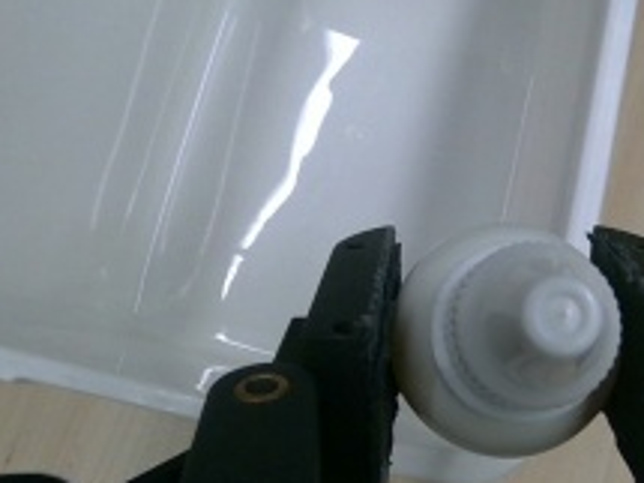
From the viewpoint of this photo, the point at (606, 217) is 0.27 m away.
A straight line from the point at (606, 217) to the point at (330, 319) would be 0.23 m long.
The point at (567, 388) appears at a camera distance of 0.08 m.
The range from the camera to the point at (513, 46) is 0.29 m.
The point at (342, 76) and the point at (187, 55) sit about 0.07 m from each other.
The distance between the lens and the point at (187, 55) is 0.31 m.
